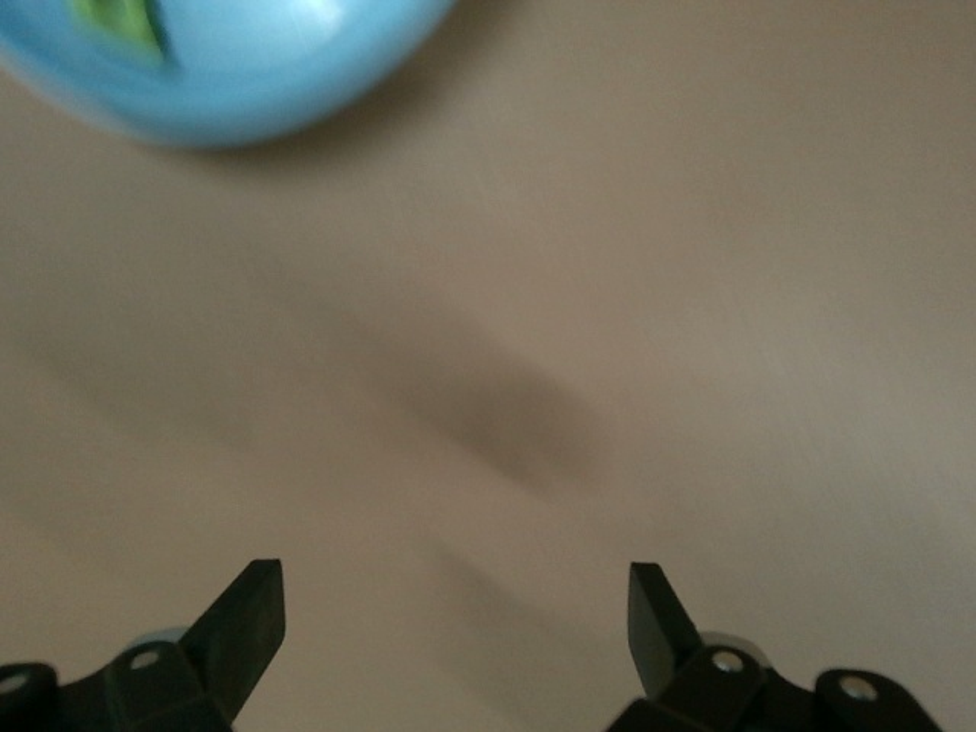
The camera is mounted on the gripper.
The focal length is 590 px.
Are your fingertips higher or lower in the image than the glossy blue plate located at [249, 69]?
The fingertips are lower in the image.
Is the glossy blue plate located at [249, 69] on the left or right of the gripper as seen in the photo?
It's left for the glossy blue plate located at [249, 69].
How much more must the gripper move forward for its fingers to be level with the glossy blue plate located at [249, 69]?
The glossy blue plate located at [249, 69]: 3.8 cm.
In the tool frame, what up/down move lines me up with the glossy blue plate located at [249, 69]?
The TCP, moving up or down in the gripper's frame to center on the glossy blue plate located at [249, 69], needs to go 15.7 cm up.
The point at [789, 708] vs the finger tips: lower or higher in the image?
In the image, the point at [789, 708] appears lower than the finger tips.
